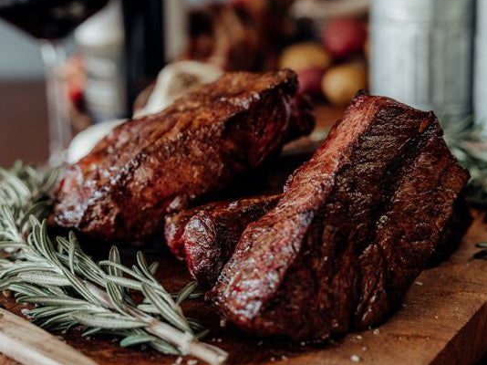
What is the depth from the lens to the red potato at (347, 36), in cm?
126.5
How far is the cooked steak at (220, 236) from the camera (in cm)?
78.2
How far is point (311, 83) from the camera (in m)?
1.214
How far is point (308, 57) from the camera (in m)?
1.253
